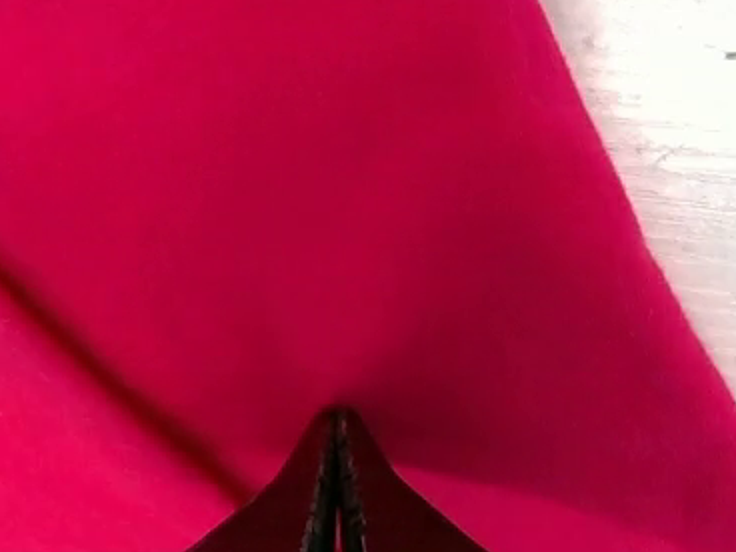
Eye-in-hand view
### Compute the depth of pixel [185, 135] in camera coordinates. Tell me briefly.
0.121 meters or so.

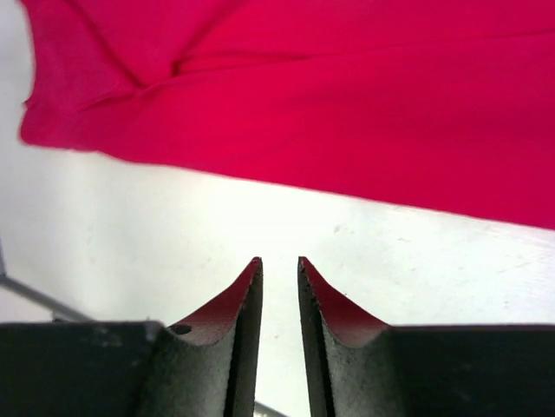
### Compute the depth of pixel [197, 288] in camera coordinates. Tell me briefly.
0.439 meters or so.

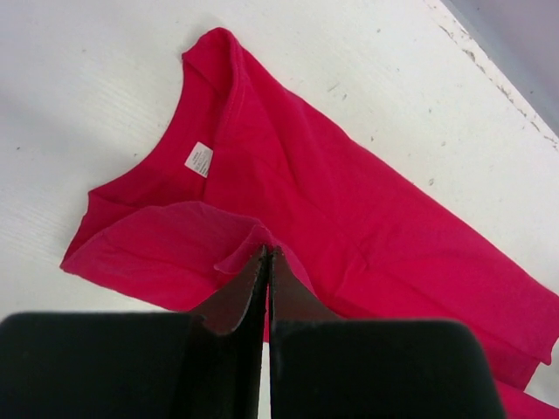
### Compute the depth of pixel [16, 92] in camera coordinates. Tell me briefly.
0.259 meters or so.

